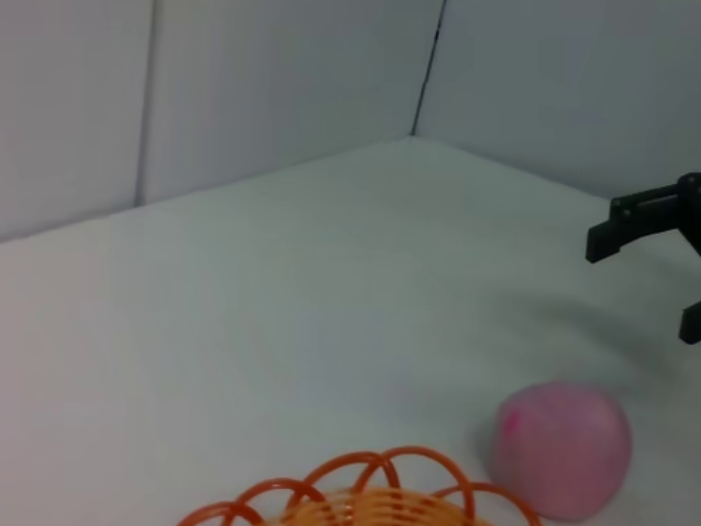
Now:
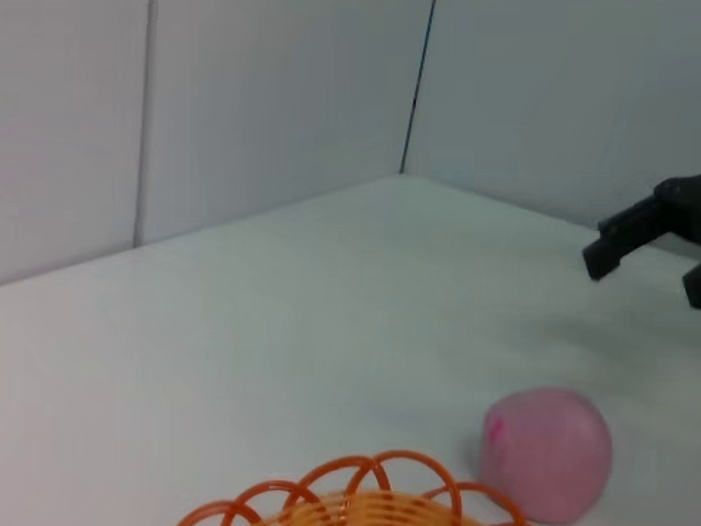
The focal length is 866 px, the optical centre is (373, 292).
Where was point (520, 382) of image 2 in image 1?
[533, 365]
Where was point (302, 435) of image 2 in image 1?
[306, 418]
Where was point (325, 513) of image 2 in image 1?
[330, 513]
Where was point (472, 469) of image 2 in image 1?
[482, 460]
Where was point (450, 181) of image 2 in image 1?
[464, 145]
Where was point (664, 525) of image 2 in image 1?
[681, 525]
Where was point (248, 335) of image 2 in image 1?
[252, 307]
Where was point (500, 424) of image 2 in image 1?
[516, 417]
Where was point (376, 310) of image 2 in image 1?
[385, 282]
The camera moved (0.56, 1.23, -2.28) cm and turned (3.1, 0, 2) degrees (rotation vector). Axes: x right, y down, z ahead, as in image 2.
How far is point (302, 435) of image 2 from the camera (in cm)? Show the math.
In image 1: (306, 418)
Lens distortion: small
With the camera's turn undone = (306, 418) rotated by (-3.1, 0, -2) degrees = (311, 469)
Parallax in y = 469 - 435 = 34 px
Pixels from centre = 469 - 292 = 177 px
Depth = (focal length · move down - pixels from centre · move ahead) / parallax = (866 · 1.23 - 177 · (-2.28)) / 34 = (1065.18 - (-403.56)) / 34 = 1468.74 / 34 = 43.2 cm
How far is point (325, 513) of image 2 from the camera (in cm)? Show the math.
In image 1: (330, 513)
Lens distortion: small
With the camera's turn undone = (330, 513) rotated by (-3.1, 0, -2) degrees = (338, 565)
Parallax in y = 565 - 513 = 52 px
Pixels from centre = 565 - 292 = 273 px
Depth = (focal length · move down - pixels from centre · move ahead) / parallax = (866 · 1.23 - 273 · (-2.28)) / 52 = (1065.18 - (-622.44)) / 52 = 1687.62 / 52 = 32.5 cm
